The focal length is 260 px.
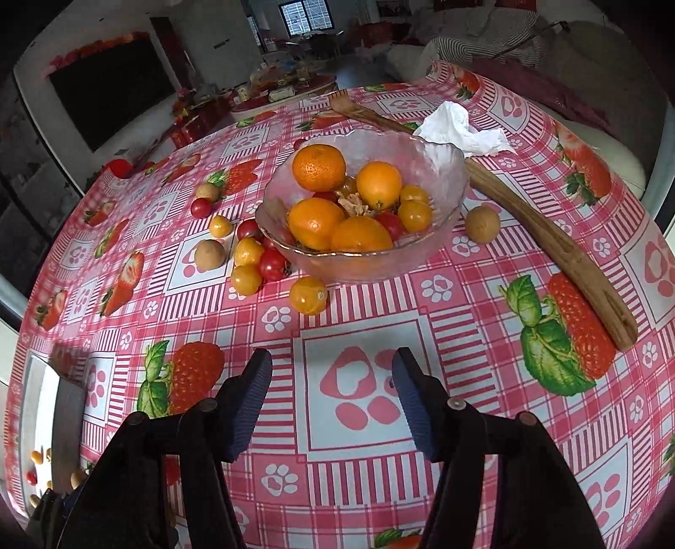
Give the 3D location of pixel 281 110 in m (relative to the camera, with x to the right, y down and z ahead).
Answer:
(-0.094, -0.337, 0.401)

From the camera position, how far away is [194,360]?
0.501ft

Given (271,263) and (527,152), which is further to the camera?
(527,152)

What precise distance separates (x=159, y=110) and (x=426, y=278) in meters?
3.626

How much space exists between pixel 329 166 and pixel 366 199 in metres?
0.034

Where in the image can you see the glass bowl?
(439, 237)

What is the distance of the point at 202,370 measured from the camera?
14.7cm

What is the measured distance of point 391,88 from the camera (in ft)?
1.188

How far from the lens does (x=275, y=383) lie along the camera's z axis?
0.134 meters

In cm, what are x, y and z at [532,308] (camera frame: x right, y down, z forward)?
(11.9, 1.2, 11.9)

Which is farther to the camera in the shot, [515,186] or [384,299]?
[515,186]

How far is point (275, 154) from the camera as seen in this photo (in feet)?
0.948

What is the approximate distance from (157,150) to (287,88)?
67.88 inches

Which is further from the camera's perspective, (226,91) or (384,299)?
(226,91)

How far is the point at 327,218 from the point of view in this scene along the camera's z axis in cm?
14.7

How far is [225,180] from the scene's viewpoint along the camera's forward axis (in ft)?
0.917

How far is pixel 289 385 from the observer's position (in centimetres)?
13.1

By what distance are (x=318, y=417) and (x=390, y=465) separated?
0.044m
